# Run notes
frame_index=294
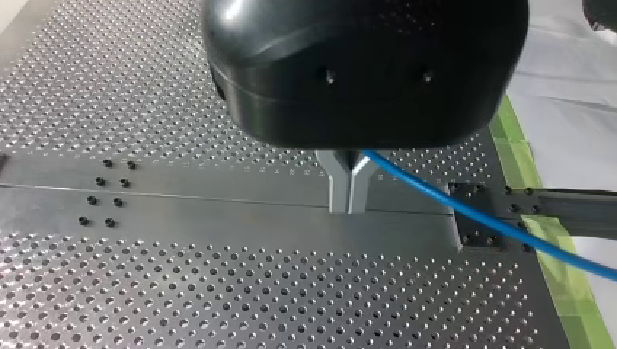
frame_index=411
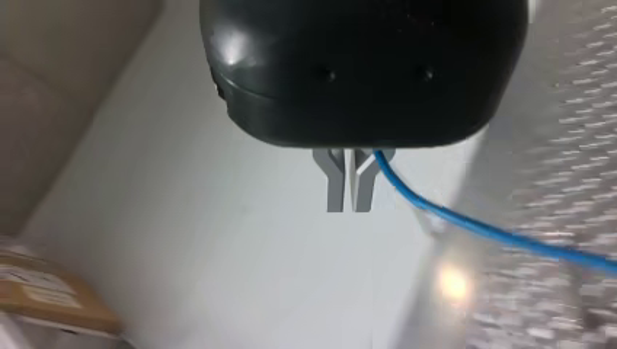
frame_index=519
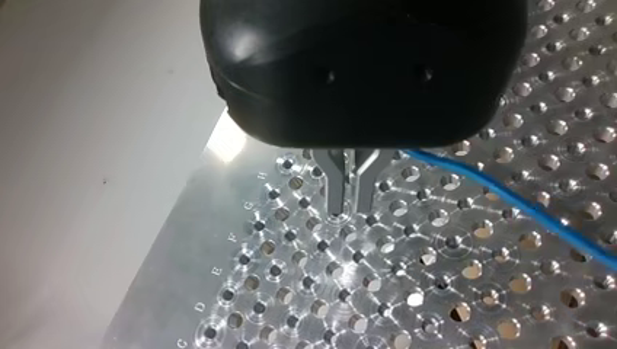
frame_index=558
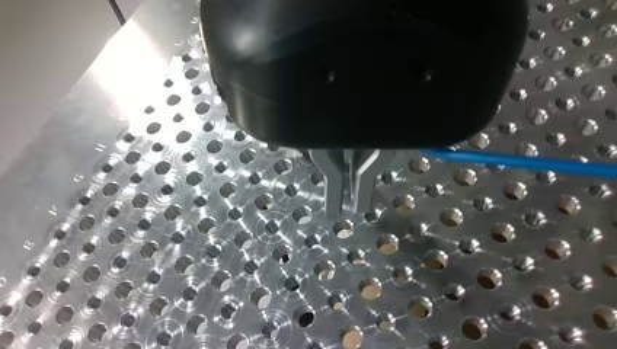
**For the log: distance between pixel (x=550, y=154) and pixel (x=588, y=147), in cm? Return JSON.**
{"estimate_cm": 1.5}

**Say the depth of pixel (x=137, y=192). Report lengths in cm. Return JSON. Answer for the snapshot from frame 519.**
{"estimate_cm": 120.9}

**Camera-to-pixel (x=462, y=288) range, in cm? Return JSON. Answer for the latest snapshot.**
{"estimate_cm": 17.0}

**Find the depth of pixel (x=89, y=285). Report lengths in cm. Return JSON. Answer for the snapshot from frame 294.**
{"estimate_cm": 46.8}

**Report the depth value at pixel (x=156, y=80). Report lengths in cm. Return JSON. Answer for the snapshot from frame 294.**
{"estimate_cm": 68.4}

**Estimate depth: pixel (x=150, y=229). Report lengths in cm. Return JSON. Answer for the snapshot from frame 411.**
{"estimate_cm": 165.3}

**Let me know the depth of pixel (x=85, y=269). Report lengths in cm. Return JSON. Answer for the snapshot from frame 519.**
{"estimate_cm": 115.3}

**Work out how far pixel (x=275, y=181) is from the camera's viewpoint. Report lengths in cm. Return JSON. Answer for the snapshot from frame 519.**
{"estimate_cm": 25.4}

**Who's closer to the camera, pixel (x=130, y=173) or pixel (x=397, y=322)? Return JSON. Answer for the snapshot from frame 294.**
{"estimate": "pixel (x=397, y=322)"}

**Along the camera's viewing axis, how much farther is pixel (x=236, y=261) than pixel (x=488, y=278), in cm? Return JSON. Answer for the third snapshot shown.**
{"estimate_cm": 4.3}

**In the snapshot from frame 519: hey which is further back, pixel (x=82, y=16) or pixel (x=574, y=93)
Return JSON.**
{"estimate": "pixel (x=82, y=16)"}

